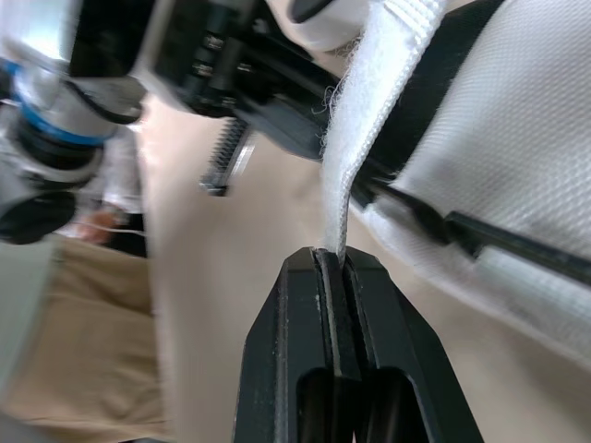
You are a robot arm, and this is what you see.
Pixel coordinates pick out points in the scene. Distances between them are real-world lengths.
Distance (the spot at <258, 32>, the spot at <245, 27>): 0.007 m.
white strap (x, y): <355, 157>
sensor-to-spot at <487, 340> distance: 0.097 m.
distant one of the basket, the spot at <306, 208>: Not in the image.
